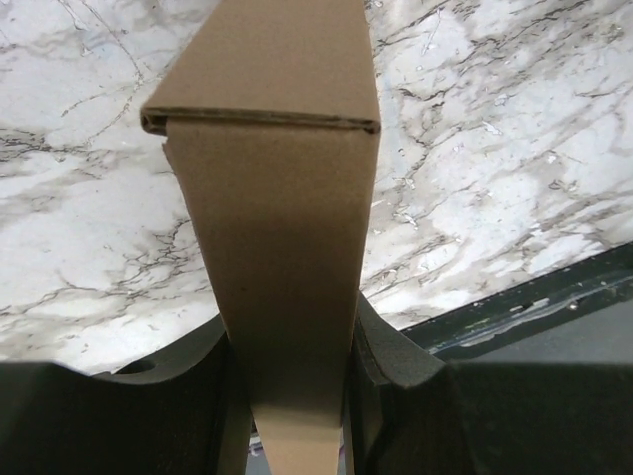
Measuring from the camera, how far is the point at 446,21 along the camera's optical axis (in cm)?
18.0

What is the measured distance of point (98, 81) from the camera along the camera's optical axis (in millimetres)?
165

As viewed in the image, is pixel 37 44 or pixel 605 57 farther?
pixel 605 57

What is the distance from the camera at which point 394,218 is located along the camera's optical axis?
0.27 meters

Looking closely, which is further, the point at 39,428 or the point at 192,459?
the point at 192,459

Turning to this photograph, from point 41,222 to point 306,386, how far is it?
18.1 cm

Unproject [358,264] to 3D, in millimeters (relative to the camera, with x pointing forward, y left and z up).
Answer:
(72, -8, -5)

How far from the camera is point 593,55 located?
210 millimetres

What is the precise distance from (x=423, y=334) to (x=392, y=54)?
295mm

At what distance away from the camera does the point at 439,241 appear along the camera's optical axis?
29.5cm

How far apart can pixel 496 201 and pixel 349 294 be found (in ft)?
0.78

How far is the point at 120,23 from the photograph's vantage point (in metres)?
0.15

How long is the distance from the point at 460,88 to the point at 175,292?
21.7 cm

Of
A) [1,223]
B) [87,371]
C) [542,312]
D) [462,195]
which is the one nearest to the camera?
[1,223]

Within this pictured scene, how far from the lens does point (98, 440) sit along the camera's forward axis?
44mm

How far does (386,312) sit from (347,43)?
12.07 inches

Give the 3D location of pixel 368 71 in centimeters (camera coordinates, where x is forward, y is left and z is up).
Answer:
(6.2, -0.8, 2.6)

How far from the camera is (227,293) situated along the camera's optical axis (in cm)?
7.8

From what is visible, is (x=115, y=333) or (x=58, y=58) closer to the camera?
(x=58, y=58)

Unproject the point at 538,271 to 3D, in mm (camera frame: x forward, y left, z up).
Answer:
(363, -209, -32)

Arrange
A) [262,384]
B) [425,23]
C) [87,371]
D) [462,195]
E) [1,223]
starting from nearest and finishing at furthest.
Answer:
[262,384] < [425,23] < [1,223] < [462,195] < [87,371]

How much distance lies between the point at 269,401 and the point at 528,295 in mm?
362

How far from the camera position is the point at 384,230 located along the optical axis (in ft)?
0.89
